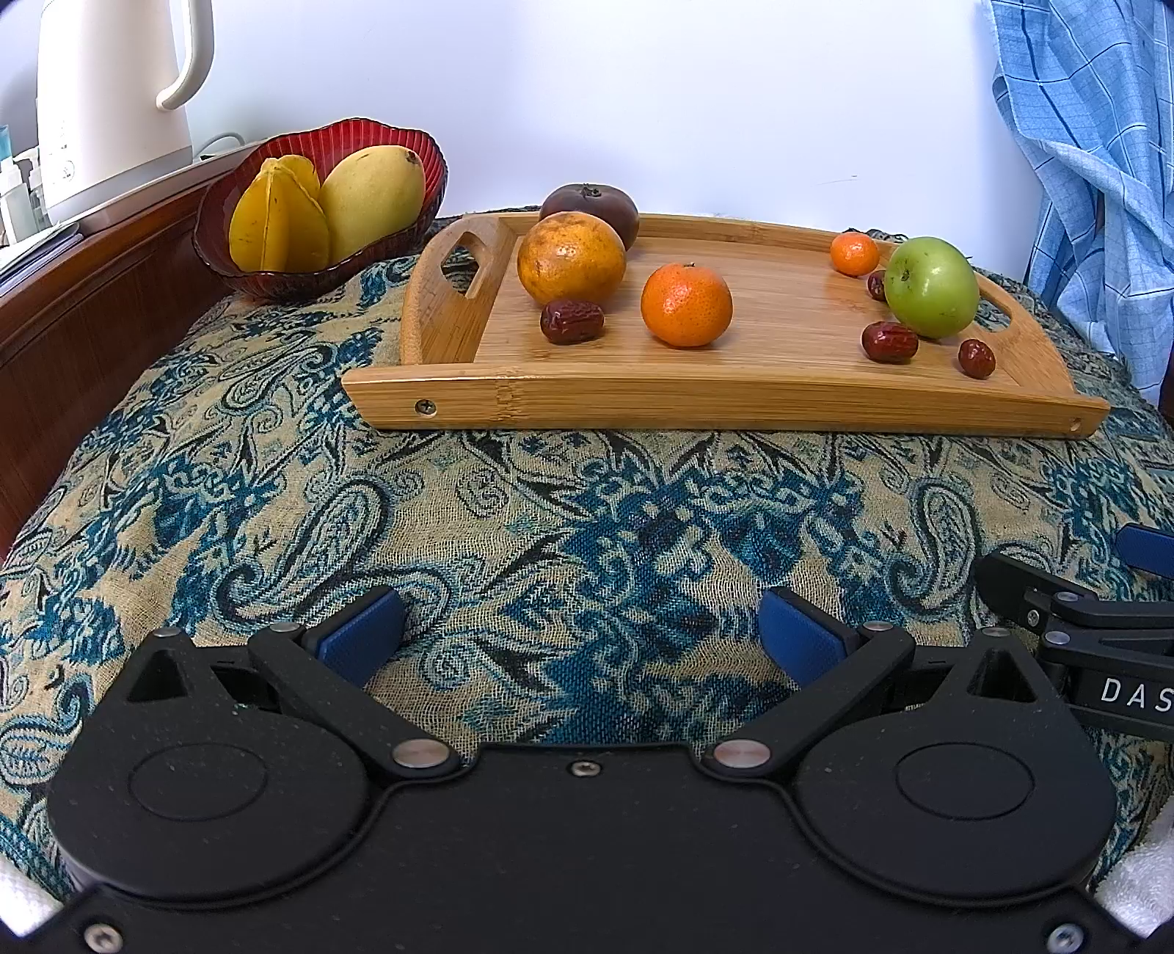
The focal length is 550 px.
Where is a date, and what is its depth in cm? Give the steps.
Pixel: (569, 323)
Endpoints: (540, 322), (603, 322)
Apparent size = 603 - 540 = 63 px
True size ≈ 2.9 cm
Depth = focal length · true size / apparent size = 550 · 2.9 / 63 = 25.3 cm
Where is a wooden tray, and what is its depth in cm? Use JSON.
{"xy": [784, 312], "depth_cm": 28.6}
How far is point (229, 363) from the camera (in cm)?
27.7
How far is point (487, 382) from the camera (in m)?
0.192
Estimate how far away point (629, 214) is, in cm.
32.8
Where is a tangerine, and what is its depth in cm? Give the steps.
Pixel: (687, 303)
Endpoints: (640, 305), (732, 305)
Apparent size = 732 - 640 = 92 px
True size ≈ 4.1 cm
Depth = focal length · true size / apparent size = 550 · 4.1 / 92 = 24.5 cm
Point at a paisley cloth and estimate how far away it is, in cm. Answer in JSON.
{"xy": [580, 581], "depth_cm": 15.6}
